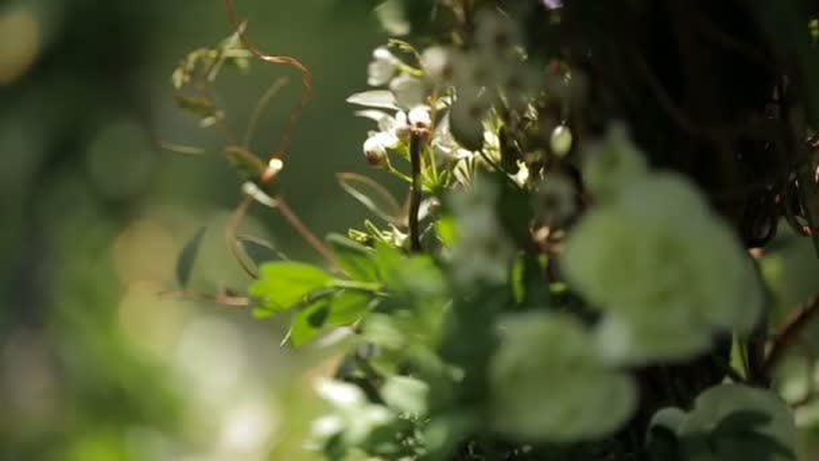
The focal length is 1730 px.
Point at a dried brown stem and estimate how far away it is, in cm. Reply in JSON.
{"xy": [303, 231], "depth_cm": 55.3}
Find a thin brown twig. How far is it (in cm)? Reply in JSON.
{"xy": [208, 298], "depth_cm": 57.6}
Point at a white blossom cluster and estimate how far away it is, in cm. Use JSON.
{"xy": [658, 262], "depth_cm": 42.5}
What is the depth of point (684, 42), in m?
0.471
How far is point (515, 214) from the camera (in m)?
0.463
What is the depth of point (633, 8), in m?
0.472
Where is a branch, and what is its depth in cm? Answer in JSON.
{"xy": [791, 332], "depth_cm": 56.3}
